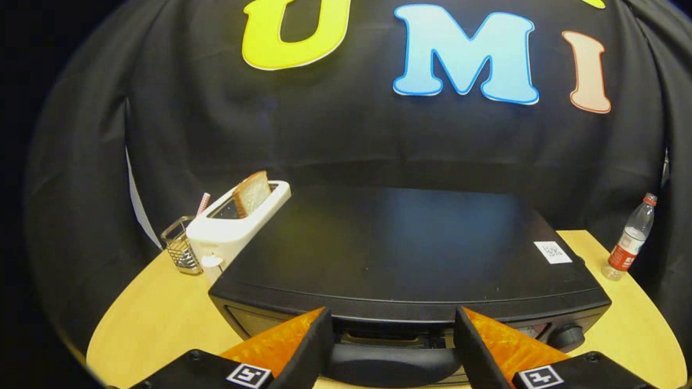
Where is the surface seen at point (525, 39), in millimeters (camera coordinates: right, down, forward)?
(396, -453, 377)

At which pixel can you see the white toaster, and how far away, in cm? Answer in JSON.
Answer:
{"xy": [237, 224], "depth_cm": 30.4}

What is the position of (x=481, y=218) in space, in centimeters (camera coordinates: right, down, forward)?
(14.1, 2.9, 23.7)

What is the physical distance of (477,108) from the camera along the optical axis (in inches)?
18.74

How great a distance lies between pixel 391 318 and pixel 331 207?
176 mm

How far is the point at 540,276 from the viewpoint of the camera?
141mm

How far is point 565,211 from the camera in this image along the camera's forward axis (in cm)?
51.4

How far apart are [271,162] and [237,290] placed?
1.551 ft

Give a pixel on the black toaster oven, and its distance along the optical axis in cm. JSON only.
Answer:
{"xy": [402, 258], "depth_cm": 18.7}

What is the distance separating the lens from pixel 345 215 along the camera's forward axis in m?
0.266

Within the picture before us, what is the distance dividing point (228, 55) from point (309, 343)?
705 mm

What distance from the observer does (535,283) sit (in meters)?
0.136

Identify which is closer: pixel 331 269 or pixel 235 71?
pixel 331 269

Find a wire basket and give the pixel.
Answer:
(181, 245)

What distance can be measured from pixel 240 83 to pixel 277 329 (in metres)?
0.618

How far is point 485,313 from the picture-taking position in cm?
12.1

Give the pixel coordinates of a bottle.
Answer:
(629, 236)

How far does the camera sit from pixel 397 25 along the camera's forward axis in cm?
43.4

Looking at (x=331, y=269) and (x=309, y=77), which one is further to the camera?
(x=309, y=77)

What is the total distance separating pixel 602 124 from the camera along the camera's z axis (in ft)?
1.306

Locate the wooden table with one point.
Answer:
[150, 314]
